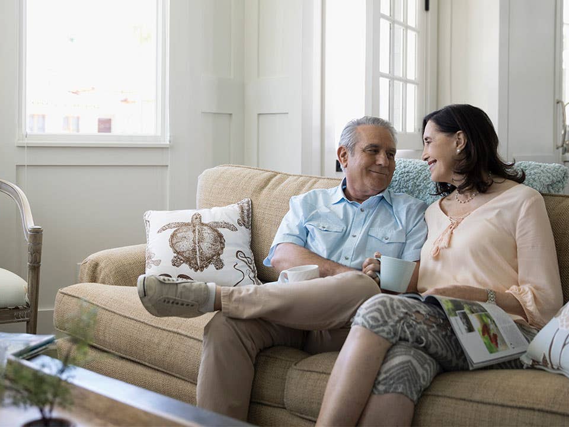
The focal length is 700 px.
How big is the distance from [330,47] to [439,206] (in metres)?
2.12

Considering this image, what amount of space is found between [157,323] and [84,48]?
2.12m

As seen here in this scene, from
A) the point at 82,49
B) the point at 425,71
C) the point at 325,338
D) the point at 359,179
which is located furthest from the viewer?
the point at 425,71

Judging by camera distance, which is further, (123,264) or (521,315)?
(123,264)

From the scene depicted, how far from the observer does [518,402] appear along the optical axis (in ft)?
4.91

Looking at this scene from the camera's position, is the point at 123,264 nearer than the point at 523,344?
No

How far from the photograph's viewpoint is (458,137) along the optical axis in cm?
207

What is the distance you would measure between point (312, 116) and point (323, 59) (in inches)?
13.3

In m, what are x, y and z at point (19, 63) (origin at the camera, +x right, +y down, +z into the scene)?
(-1.32, -0.75, 3.47)

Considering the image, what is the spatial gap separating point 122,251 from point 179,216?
0.26m

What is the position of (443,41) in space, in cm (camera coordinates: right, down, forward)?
(108, -117, 482)

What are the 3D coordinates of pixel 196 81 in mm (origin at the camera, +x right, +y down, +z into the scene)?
(-495, -741, 3948)

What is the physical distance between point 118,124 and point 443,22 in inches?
92.8

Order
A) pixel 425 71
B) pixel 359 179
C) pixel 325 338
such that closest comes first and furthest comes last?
pixel 325 338 < pixel 359 179 < pixel 425 71

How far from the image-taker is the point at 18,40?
346 cm

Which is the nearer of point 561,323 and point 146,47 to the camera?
point 561,323

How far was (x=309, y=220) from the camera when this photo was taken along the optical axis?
2.35 metres

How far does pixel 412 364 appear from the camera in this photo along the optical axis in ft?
5.19

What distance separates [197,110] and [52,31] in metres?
0.86

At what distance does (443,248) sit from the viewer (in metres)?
2.01

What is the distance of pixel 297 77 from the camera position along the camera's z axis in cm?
387

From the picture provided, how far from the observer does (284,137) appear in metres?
3.97

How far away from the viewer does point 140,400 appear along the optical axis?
143cm
